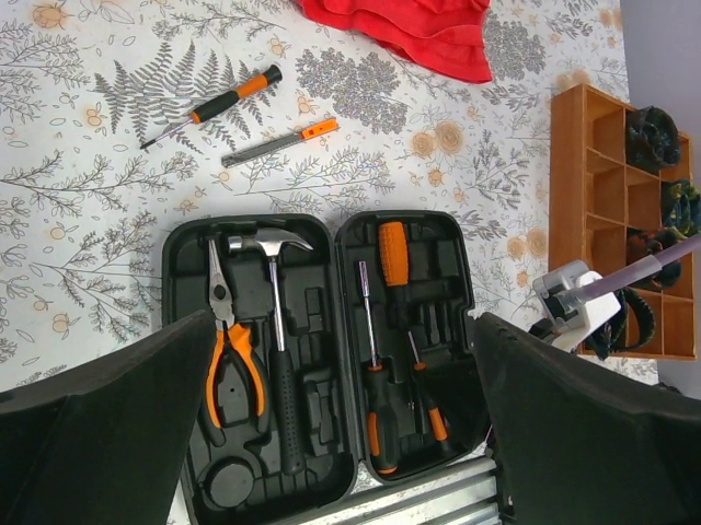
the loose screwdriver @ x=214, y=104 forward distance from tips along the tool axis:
0.26 m
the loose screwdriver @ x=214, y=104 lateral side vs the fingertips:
Left
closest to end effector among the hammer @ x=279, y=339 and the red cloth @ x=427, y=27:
The hammer
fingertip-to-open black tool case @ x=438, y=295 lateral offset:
Right: 0.10 m
